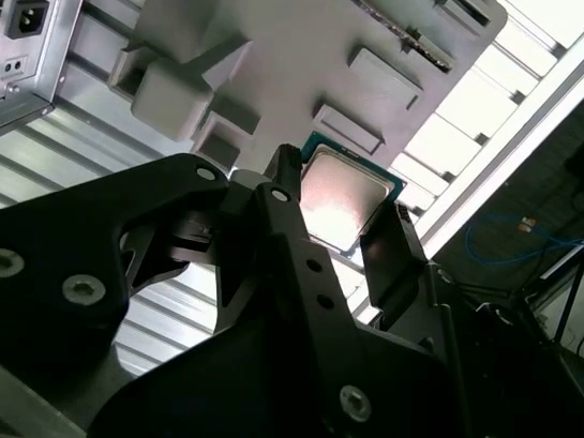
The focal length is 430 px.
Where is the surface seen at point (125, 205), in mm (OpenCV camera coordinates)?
(-34, -3, 87)

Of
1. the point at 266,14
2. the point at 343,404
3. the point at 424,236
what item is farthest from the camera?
the point at 424,236

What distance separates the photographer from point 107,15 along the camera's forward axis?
0.314 m

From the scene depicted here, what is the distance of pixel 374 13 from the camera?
0.892 ft

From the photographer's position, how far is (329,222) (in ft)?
0.503

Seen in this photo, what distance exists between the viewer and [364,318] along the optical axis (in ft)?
1.437

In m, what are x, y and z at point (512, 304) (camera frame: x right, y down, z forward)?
(0.680, 0.264, 1.272)

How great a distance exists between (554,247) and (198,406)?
1.495m

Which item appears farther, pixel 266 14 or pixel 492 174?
pixel 492 174

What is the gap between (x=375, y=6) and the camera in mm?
289

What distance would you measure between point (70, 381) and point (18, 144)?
382 mm

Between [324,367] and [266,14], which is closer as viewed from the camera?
[324,367]

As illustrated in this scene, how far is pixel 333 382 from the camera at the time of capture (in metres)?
0.063

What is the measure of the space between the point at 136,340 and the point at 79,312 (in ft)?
1.509

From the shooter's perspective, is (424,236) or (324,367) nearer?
(324,367)

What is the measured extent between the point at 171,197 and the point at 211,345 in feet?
0.124

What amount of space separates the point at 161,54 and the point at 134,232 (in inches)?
10.47

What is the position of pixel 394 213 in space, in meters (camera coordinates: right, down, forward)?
(0.035, -0.002, 0.144)

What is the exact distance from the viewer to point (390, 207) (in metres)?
0.149

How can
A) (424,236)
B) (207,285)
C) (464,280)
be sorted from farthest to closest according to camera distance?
(464,280) > (207,285) > (424,236)

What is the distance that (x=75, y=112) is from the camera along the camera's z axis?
0.354 meters

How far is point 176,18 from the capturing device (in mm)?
305

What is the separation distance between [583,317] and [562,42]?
1310mm
